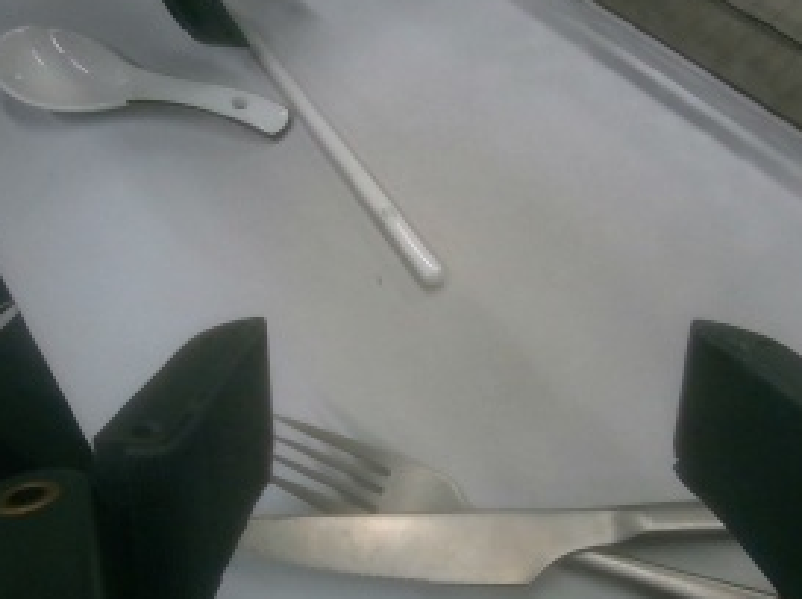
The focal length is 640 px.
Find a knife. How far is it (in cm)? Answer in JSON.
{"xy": [442, 547], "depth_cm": 17.6}
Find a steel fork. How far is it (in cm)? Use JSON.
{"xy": [371, 480], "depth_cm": 19.1}
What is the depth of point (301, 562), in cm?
17.5
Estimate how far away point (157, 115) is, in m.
0.276
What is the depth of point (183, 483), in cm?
6.8
